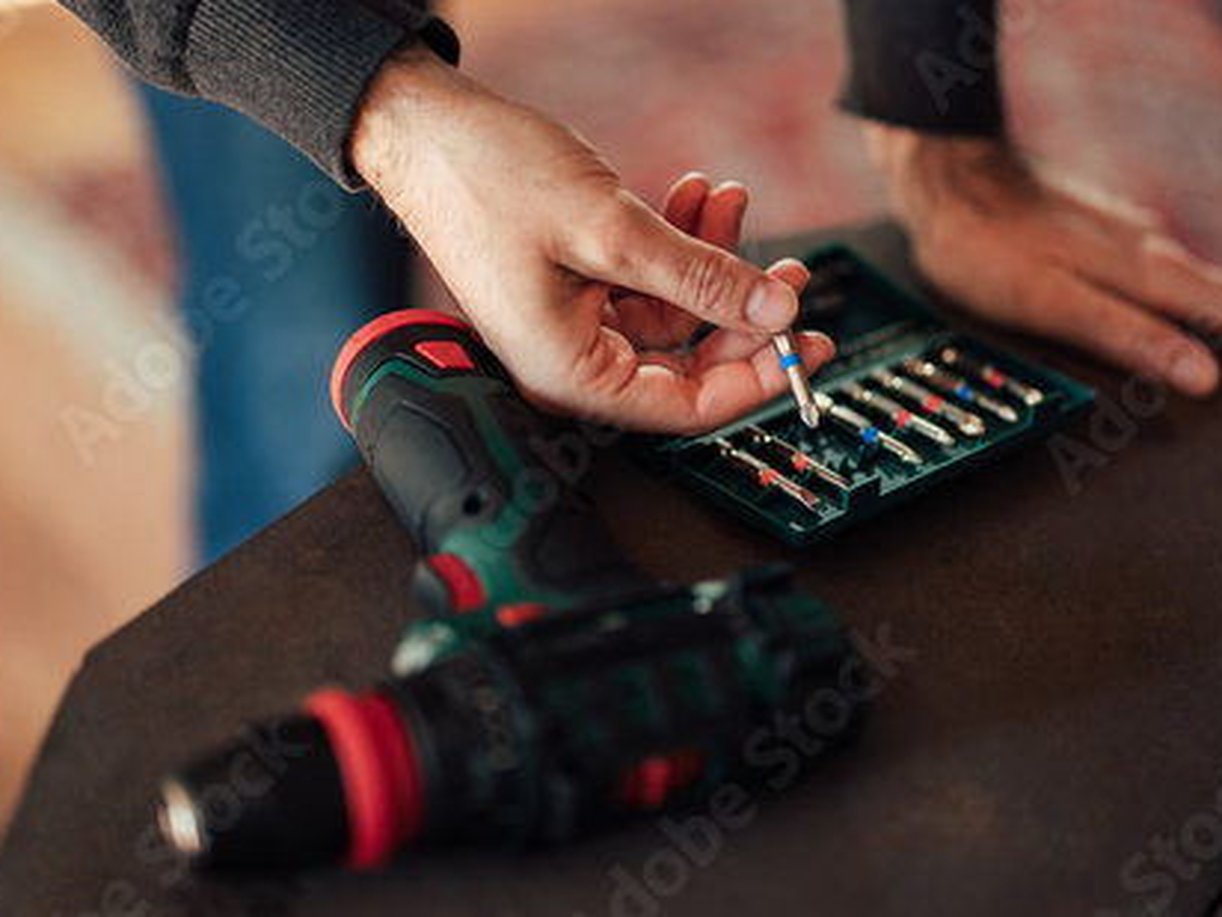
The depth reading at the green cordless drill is 51.3 centimetres.
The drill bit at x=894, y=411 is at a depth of 65.5 centimetres.
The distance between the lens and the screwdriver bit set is 65.8 centimetres.
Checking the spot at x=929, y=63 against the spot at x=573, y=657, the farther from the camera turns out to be the spot at x=929, y=63.
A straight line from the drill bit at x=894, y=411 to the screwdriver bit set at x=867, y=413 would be 0.9 centimetres long.
